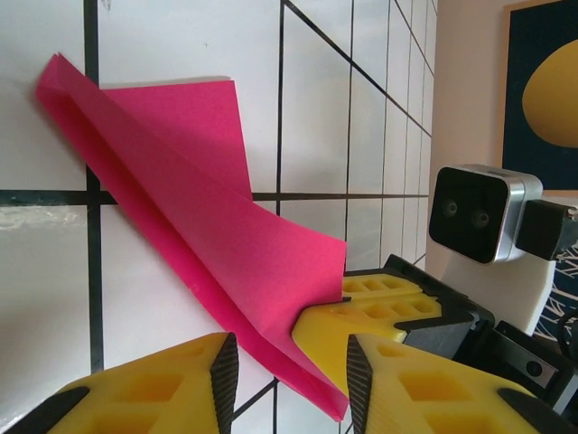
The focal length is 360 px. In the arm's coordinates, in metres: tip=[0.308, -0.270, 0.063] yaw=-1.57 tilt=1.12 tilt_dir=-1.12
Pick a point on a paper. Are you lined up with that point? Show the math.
Paper: at (163, 146)
Where the gripper would land if it went straight down: (150, 316)
Error right in the picture ≈ -0.007 m (as if seen from straight overhead; perspective puts the point's pixel right of the landing spot)
Error up in the picture ≈ 0.055 m
Picture right, in the arm's axes = (cos(yaw), sin(yaw)) = (cos(-1.57), sin(-1.57)) = (0.001, -1.000)
Picture up, in the arm's axes = (-sin(yaw), cos(yaw)) = (1.000, 0.001)
Move = error right × picture right + error up × picture up = -0.007 × (0.001, -1.000) + 0.055 × (1.000, 0.001) = (0.055, 0.007) m
Target = tip + move = (0.308, -0.270) + (0.055, 0.007) = (0.363, -0.263) m
Length of the move = √(0.055² + 0.007²) = 0.055 m
Lined up (within 0.02 m)? 0.055 ≥ 0.02, so no
